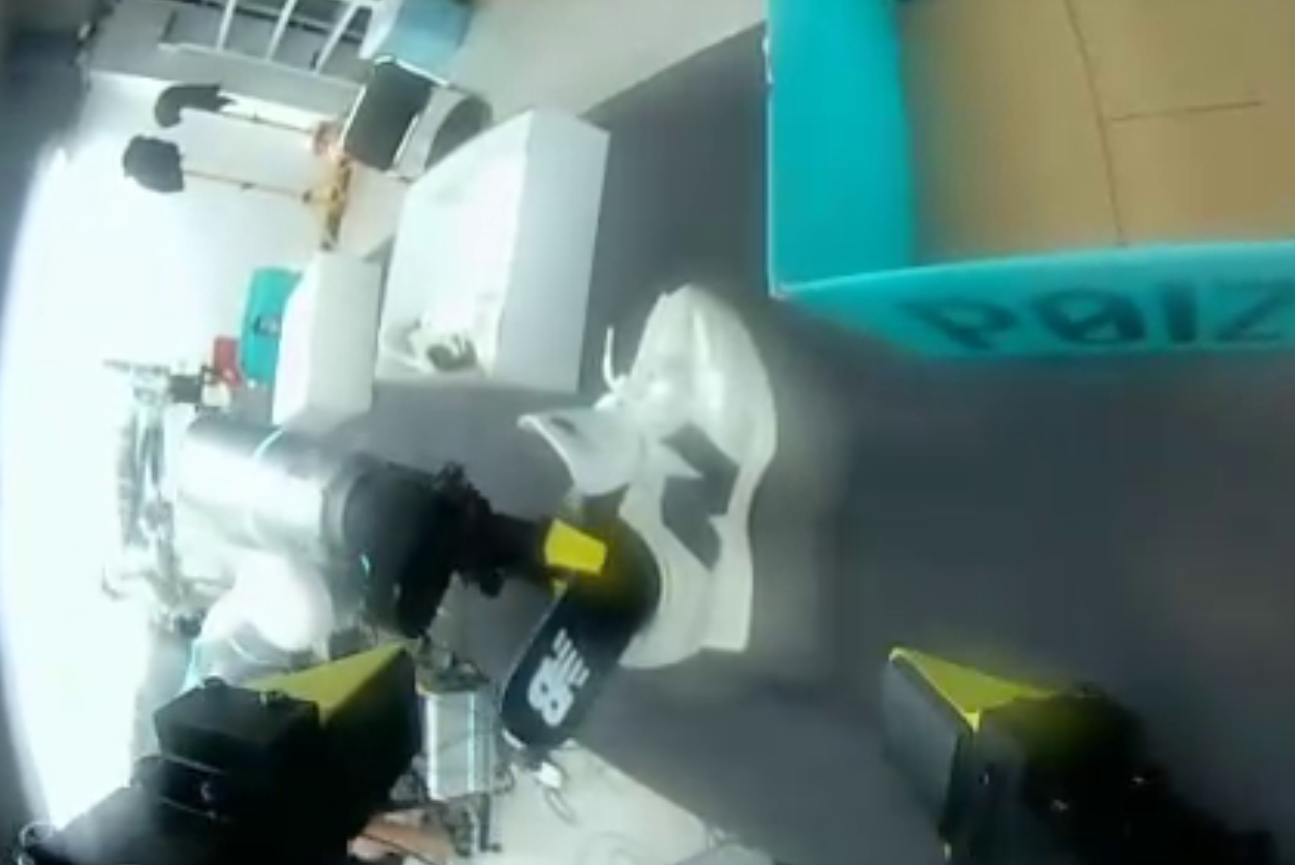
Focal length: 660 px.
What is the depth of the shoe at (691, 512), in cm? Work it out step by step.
Physical size: about 22.3 cm
Edges: (632, 369), (746, 644)
Size in the image = sqrt((746 - 632)^2 + (644 - 369)^2) = 298 px
Distance = focal length * physical size / size in the image = 660 * 22.3 / 298 = 49.4 cm
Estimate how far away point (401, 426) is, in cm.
104.7
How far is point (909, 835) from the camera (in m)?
0.352
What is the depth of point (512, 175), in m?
0.659
